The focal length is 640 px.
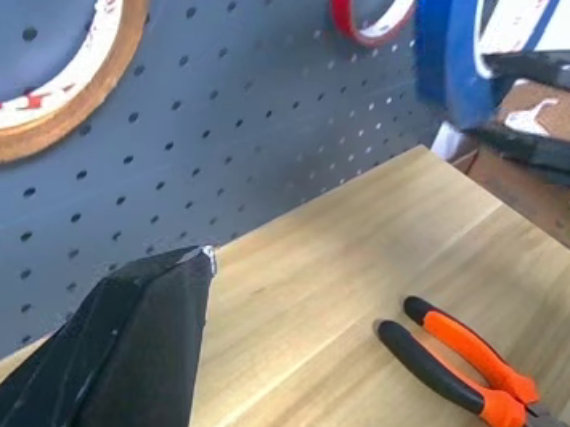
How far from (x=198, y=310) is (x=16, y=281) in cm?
22.4

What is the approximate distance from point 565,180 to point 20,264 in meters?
0.24

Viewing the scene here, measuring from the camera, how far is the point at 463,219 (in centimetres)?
52.3

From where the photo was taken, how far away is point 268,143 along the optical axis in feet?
1.26

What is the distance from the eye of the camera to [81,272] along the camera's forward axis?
1.076 feet

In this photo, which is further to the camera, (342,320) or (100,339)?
(342,320)

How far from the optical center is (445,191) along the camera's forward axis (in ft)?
1.79

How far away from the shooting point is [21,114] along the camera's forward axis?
9.18 inches

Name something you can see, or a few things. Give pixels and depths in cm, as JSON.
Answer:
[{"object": "orange-and-black pliers", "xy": [495, 389], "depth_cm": 38.0}]

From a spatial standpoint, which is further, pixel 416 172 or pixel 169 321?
pixel 416 172

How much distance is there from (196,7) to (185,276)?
0.667 feet

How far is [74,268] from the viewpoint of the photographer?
322 mm

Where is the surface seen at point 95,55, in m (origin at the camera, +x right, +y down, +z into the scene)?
(-0.068, -0.058, 0.242)

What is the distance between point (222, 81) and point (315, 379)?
0.17 metres

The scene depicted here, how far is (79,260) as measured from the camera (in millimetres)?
321

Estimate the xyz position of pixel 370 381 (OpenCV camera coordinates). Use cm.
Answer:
(5.0, 9.9, 37.1)

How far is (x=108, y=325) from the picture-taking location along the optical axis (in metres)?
0.07

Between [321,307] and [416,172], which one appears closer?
[321,307]
